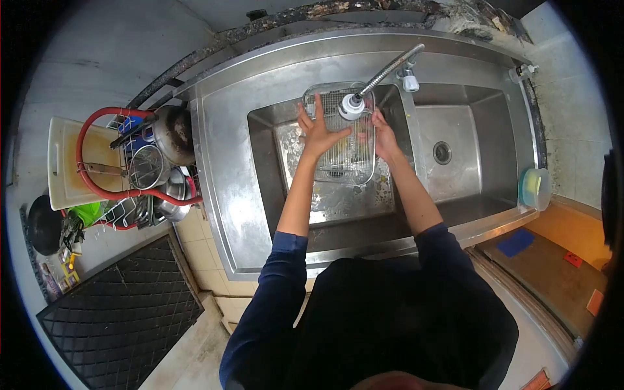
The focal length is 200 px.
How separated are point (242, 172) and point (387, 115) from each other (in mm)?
668

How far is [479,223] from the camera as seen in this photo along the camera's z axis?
544 millimetres

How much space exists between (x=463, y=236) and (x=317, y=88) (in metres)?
0.683

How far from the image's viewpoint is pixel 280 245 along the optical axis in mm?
409

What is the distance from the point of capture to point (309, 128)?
1.505 feet

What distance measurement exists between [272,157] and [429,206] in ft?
2.235

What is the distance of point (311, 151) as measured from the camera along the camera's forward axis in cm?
42.4

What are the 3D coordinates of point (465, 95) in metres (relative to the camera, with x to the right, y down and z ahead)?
(0.802, -0.548, 0.705)

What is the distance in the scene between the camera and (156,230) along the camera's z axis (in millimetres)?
1298

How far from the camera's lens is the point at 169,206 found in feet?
2.267

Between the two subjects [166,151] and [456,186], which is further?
[456,186]

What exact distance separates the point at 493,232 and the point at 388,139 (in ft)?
1.950

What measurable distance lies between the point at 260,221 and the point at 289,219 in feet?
0.873

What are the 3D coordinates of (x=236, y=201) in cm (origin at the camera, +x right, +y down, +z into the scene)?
(-25.8, 0.5, 64.7)

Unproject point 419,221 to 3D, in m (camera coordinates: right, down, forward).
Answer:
(0.231, 0.045, 0.384)

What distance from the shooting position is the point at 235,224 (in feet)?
2.180

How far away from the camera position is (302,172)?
0.420m

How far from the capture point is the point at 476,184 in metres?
0.780

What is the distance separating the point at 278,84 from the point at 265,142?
0.327 meters
